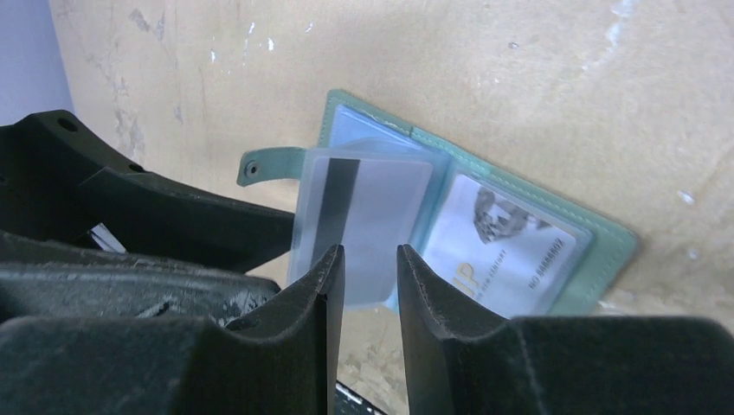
gap fingertips the white VIP card seen at <500, 250> (m): 0.058
the card holder seen at <533, 254> side relative to gripper (left/right): right
